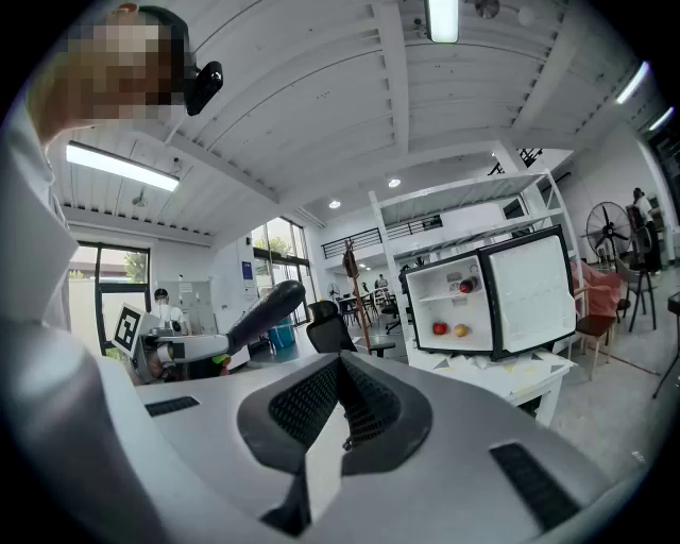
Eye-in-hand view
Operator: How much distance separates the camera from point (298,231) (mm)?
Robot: ~6658 millimetres.
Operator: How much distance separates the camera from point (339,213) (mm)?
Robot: ~6462 millimetres.
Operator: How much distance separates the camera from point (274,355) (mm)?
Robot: ~2821 millimetres.
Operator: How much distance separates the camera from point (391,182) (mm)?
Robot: ~4714 millimetres.
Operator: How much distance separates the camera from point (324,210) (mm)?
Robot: ~6248 millimetres.
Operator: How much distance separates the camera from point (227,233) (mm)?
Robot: ~2685 millimetres.
